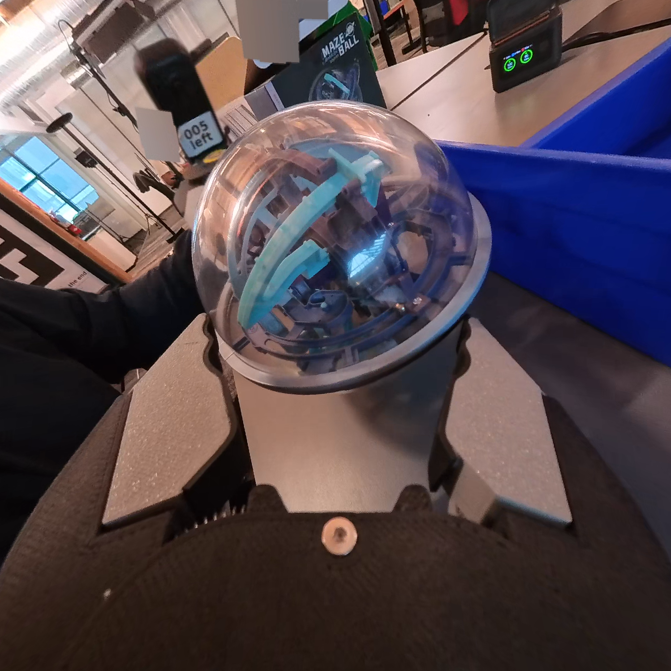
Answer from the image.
Which has the larger depth value, the maze ball near (340, 244) or the dark game box near (329, 68)? Reply in plain English. Answer: Checking the maze ball near (340, 244) against the dark game box near (329, 68), the farther from the camera turns out to be the dark game box.
Looking at this photo, what's the depth of the spot at pixel (214, 64) in mm? Reply in plain English. Answer: The spot at pixel (214, 64) is at a depth of 1230 mm.
Work out how far the spot at pixel (190, 339) is from the camera's viewpoint. (in mm) Reply in plain English. Answer: In camera coordinates, the spot at pixel (190, 339) has a depth of 108 mm.
Checking: how far is the spot at pixel (501, 510) from my camera right now in mm? Reply in plain English. Answer: In this image, the depth of the spot at pixel (501, 510) is roughly 58 mm.
Depth reading at the spot at pixel (391, 427) in mm? Reply in plain English. Answer: Along the camera's viewing axis, the spot at pixel (391, 427) is 184 mm out.
How far does the dark game box near (329, 68) sit from the maze ball near (340, 244) in mm? Reply in plain English. Answer: Measured point to point, the maze ball near (340, 244) and the dark game box near (329, 68) are 499 mm apart.
For this image, determine the depth of the spot at pixel (572, 435). (in mm) Reply in plain English. Answer: From where the picture was taken, the spot at pixel (572, 435) is about 72 mm away.
